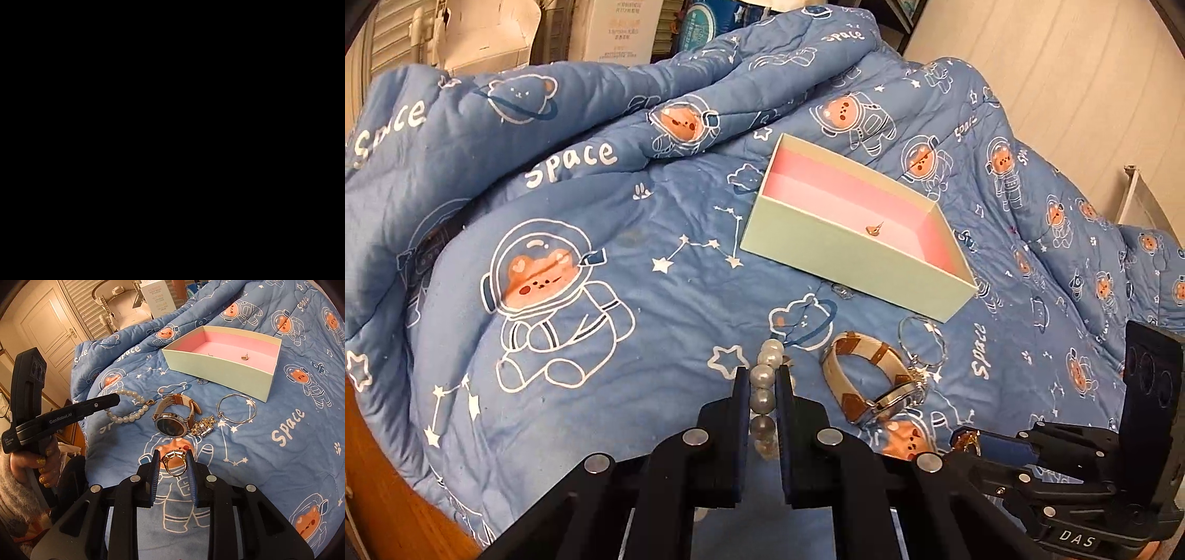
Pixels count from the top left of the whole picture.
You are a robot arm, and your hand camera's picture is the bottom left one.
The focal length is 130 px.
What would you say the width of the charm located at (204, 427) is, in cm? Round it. ~2 cm
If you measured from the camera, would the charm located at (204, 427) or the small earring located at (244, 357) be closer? the charm
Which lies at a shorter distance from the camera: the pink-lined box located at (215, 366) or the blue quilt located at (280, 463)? the blue quilt
